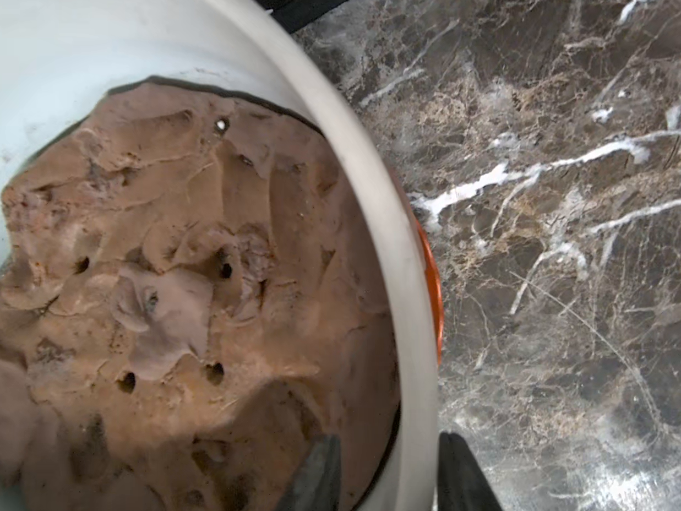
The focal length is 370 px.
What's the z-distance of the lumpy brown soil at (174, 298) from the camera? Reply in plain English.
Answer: The lumpy brown soil at (174, 298) sits 15.1 centimeters from the camera.
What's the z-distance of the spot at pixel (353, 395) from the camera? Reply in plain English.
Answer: The spot at pixel (353, 395) sits 13.1 centimeters from the camera.
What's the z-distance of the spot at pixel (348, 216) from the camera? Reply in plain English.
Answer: The spot at pixel (348, 216) sits 13.4 centimeters from the camera.
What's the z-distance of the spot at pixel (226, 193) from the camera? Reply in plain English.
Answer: The spot at pixel (226, 193) sits 15.3 centimeters from the camera.
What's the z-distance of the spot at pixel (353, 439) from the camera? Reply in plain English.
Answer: The spot at pixel (353, 439) sits 13.2 centimeters from the camera.
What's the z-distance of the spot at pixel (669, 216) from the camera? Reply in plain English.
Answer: The spot at pixel (669, 216) sits 20.5 centimeters from the camera.
